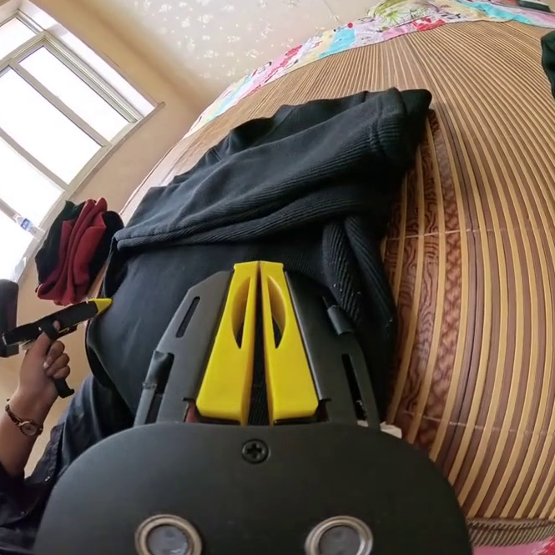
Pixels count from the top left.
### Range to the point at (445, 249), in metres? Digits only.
0.147

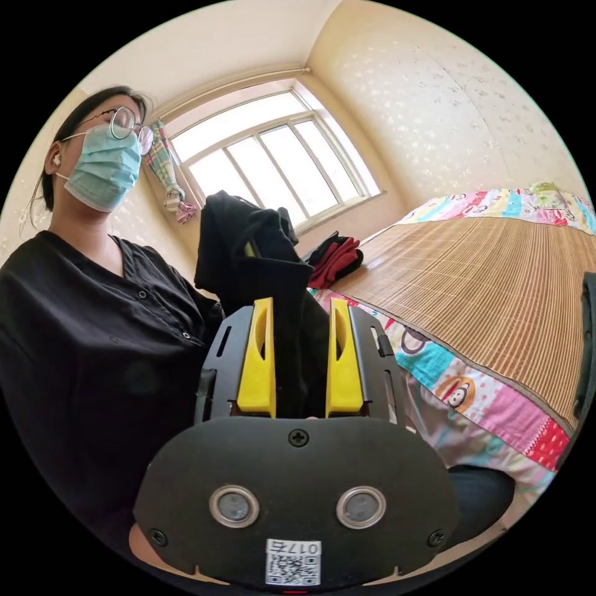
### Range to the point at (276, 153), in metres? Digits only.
1.933

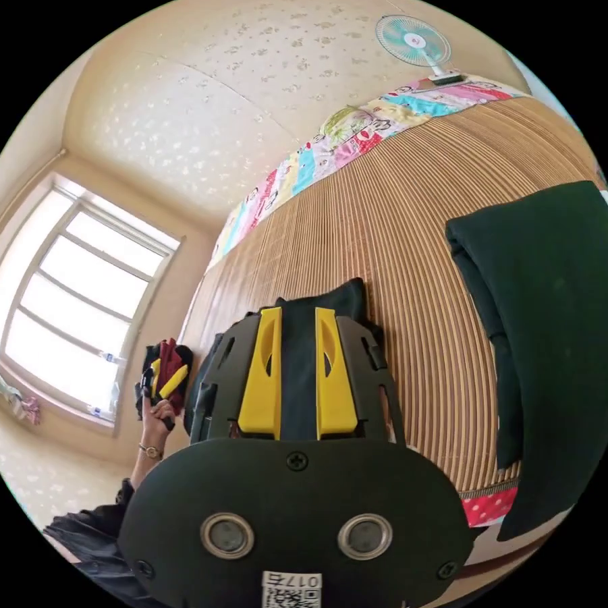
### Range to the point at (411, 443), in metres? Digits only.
0.202

